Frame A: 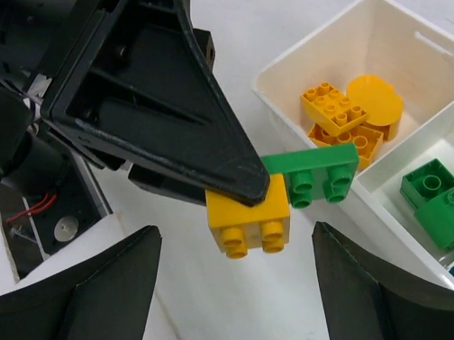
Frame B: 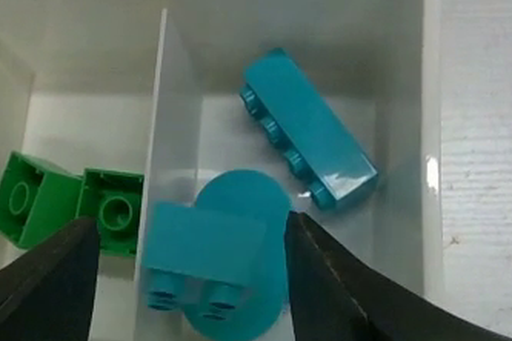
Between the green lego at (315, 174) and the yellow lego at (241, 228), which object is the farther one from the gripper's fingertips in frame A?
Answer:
The green lego.
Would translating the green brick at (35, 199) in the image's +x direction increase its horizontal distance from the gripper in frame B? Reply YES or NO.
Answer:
NO.
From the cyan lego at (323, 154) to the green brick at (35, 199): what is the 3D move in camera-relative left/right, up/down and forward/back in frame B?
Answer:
Left by 11 cm, down by 2 cm, forward by 0 cm.
